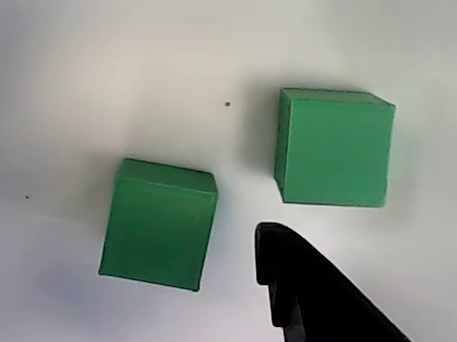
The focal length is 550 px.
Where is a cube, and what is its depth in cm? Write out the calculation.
Pixel: (164, 204)
Edges: (109, 215), (210, 233)
Size in the image = sqrt((210 - 109)**2 + (233 - 215)**2) = 103 px
Actual size ~ 2.1 cm
Depth = focal length * actual size / size in the image = 550 * 2.1 / 103 = 11.2 cm
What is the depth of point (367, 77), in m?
0.126
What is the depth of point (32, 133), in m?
0.125
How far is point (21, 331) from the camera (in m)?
0.127
